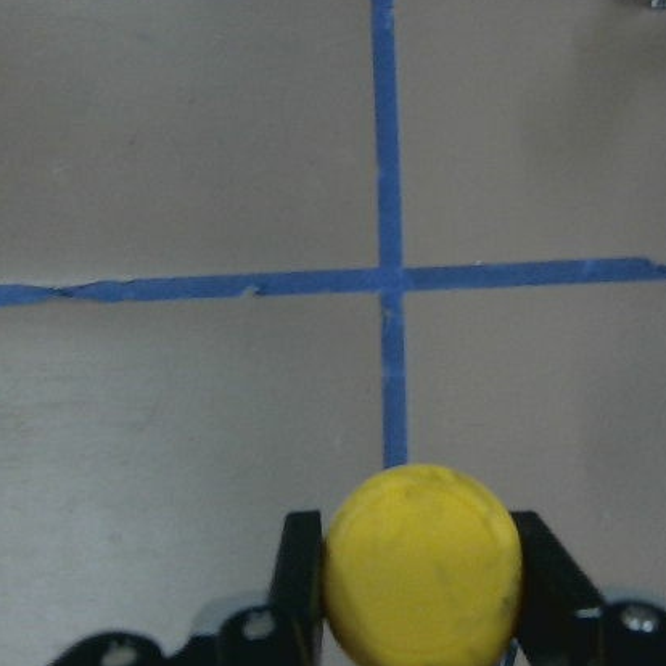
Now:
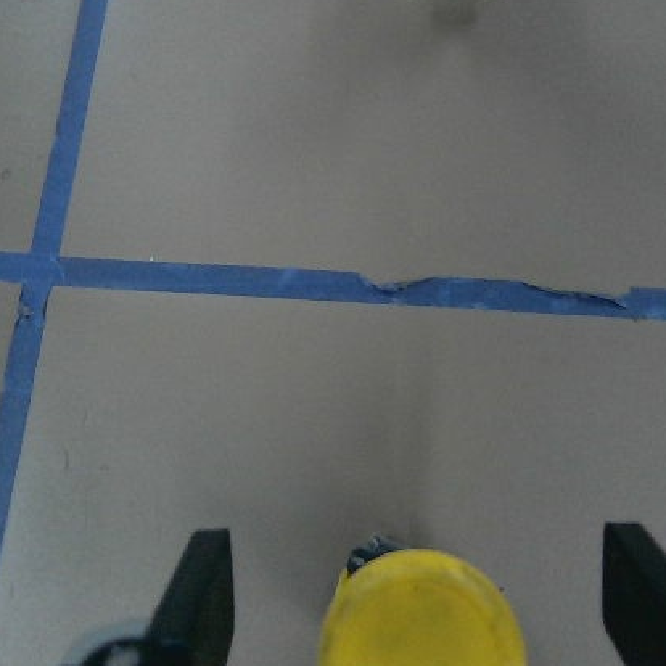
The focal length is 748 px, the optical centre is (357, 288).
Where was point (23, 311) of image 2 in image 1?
[385, 315]
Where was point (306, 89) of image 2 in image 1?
[579, 107]
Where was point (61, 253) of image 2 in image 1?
[405, 265]
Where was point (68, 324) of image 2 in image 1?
[422, 320]
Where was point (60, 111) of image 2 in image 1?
[376, 147]
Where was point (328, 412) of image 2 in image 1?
[638, 365]
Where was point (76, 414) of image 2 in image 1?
[443, 387]
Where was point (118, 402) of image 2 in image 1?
[474, 375]
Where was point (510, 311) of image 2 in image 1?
out of view
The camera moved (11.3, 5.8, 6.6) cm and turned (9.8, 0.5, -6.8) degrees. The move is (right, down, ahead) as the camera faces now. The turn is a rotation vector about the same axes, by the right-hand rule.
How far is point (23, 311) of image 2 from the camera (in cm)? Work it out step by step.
Same point in image 1: (385, 315)
Lens distortion: small
With the camera's turn undone = (385, 315) rotated by (-9.8, -0.5, 6.8) degrees = (368, 448)
Disparity in x = 368 - 23 = 345 px
Pixels from centre = 368 - 357 = 11 px
Depth = (focal length · move right - pixels from centre · move ahead) / disparity = (748 · 11.3 - 11 · 6.6) / 345 = (8452.4 - 72.6) / 345 = 8379.8 / 345 = 24.3 cm
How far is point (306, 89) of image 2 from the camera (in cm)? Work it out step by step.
Same point in image 1: (579, 107)
Lens distortion: small
With the camera's turn undone = (579, 107) rotated by (-9.8, -0.5, 6.8) degrees = (579, 264)
Disparity in x = 579 - 306 = 273 px
Pixels from centre = 579 - 357 = 222 px
Depth = (focal length · move right - pixels from centre · move ahead) / disparity = (748 · 11.3 - 222 · 6.6) / 273 = (8452.4 - 1465.2) / 273 = 6987.2 / 273 = 25.6 cm
